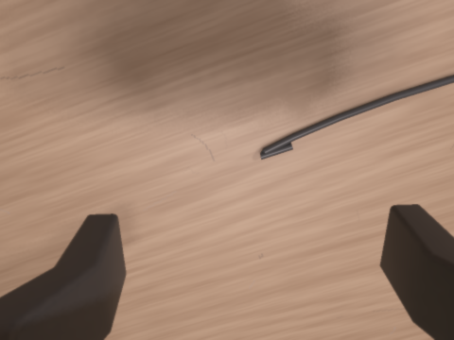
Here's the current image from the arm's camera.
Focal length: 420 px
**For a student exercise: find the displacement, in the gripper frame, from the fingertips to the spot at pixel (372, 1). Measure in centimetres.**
5.0 centimeters right; 5.3 centimeters up; 7.7 centimeters forward

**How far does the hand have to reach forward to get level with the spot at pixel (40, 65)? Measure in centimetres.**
7.8 centimeters

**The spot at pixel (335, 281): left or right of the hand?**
right

